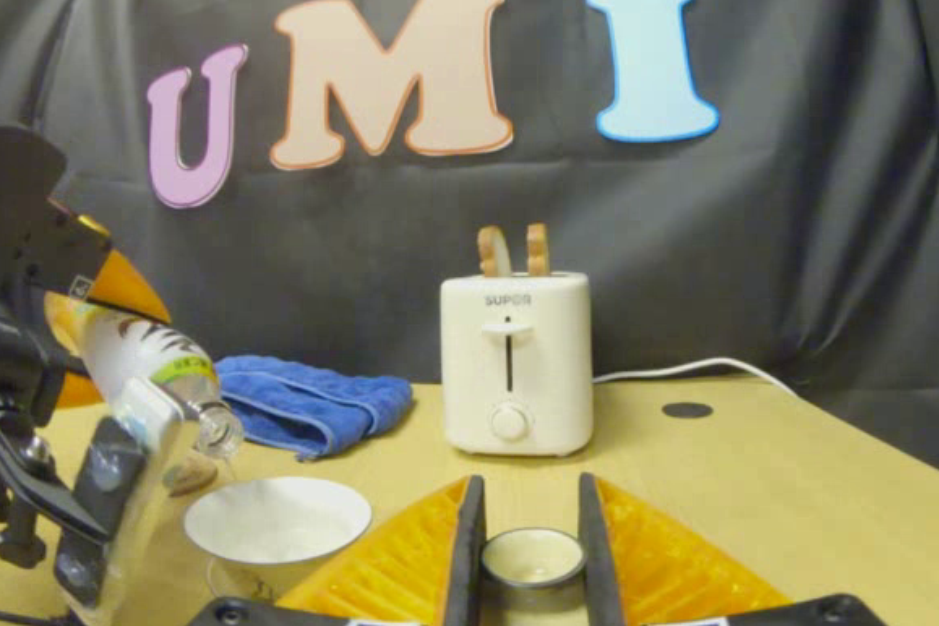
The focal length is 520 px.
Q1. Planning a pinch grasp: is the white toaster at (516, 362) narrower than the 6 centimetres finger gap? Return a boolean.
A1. false

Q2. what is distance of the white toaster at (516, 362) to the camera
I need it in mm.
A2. 446 millimetres

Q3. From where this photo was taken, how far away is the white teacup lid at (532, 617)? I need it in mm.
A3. 94 millimetres

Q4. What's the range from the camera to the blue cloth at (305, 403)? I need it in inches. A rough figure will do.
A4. 19 inches

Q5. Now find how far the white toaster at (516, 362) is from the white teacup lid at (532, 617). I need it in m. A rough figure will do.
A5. 0.35 metres

